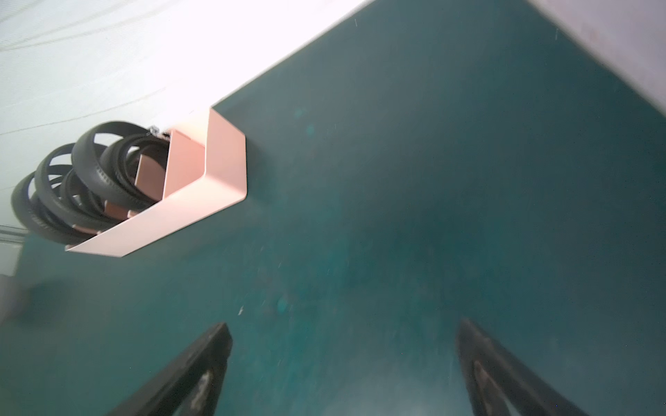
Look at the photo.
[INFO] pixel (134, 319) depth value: 14 inches
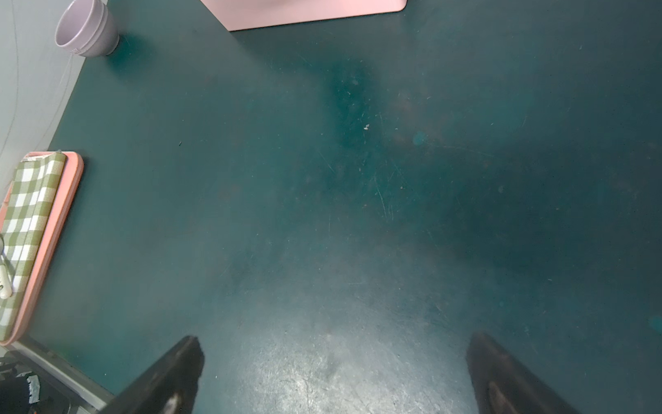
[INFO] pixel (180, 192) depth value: 15 inches
